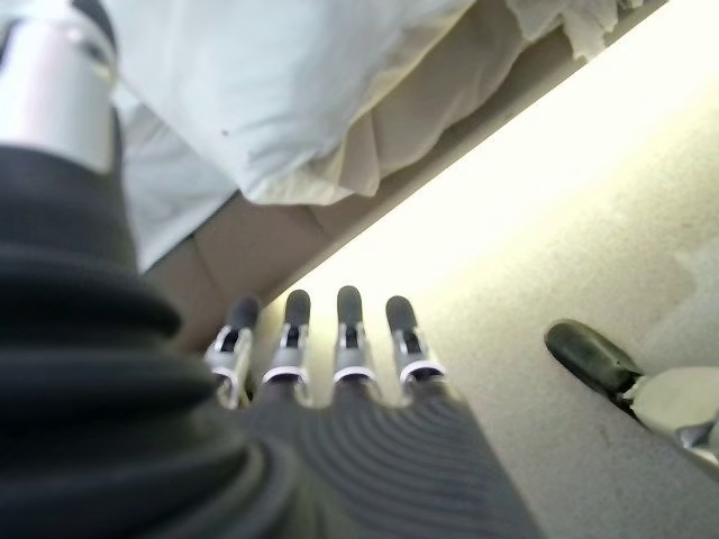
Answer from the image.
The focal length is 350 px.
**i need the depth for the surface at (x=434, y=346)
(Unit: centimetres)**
Around 53.2 cm.

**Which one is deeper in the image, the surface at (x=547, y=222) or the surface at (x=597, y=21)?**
The surface at (x=547, y=222).

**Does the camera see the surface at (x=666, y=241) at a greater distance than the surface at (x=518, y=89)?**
Yes.

